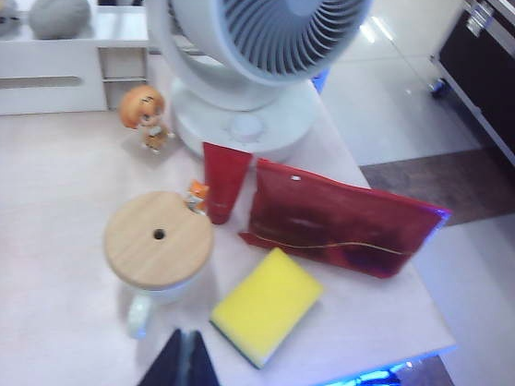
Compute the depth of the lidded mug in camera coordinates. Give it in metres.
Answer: 0.397 m
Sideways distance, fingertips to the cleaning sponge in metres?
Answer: Right: 0.046 m
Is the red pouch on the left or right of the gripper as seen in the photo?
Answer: Right
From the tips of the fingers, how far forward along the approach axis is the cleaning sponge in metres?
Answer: 0.237 m
